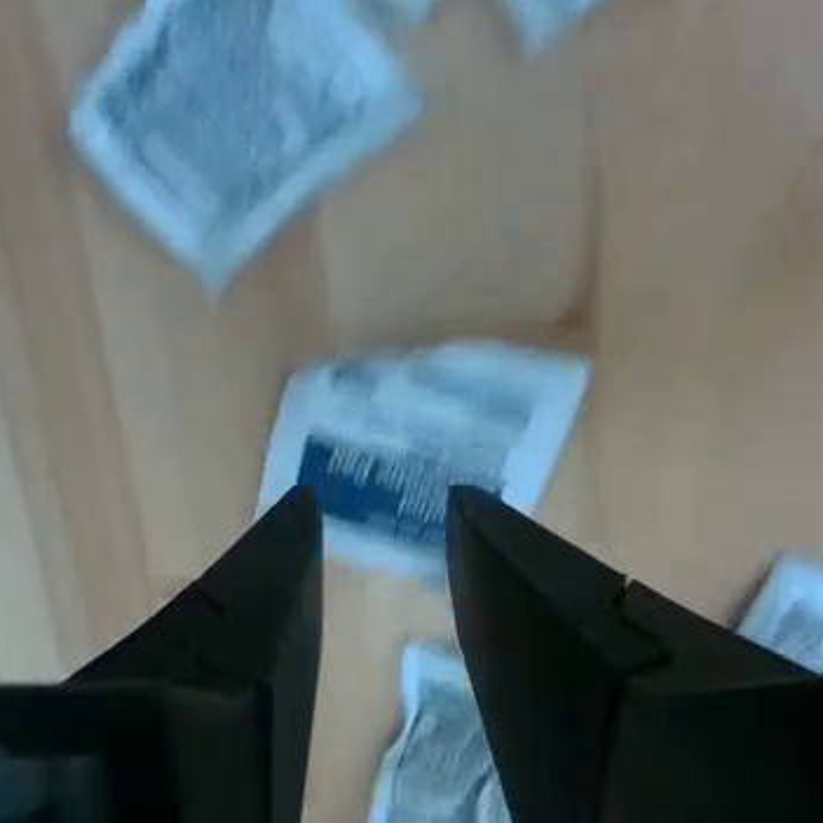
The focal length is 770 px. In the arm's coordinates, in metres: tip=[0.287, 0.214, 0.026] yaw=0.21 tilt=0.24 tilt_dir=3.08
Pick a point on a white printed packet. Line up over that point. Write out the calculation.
White printed packet: at (404, 425)
Where the gripper would land: (424, 466)
Gap right in the image ≈ -0.003 m
Gap up in the image ≈ 0.008 m
Image right, in the arm's axes = (cos(yaw), sin(yaw)) = (cos(0.21), sin(0.21)) = (0.978, 0.208)
Image up, in the arm's axes = (-sin(yaw), cos(yaw)) = (-0.208, 0.978)
Move = gap right × image right + gap up × image up = -0.003 × (0.978, 0.208) + 0.008 × (-0.208, 0.978) = (-0.005, 0.007) m
Target = tip + move = (0.287, 0.214) + (-0.005, 0.007) = (0.282, 0.221) m
Distance to move = √((-0.005)² + 0.007²) = 0.009 m
Lined up already (within 0.02 m)? 0.009 < 0.02, so yes
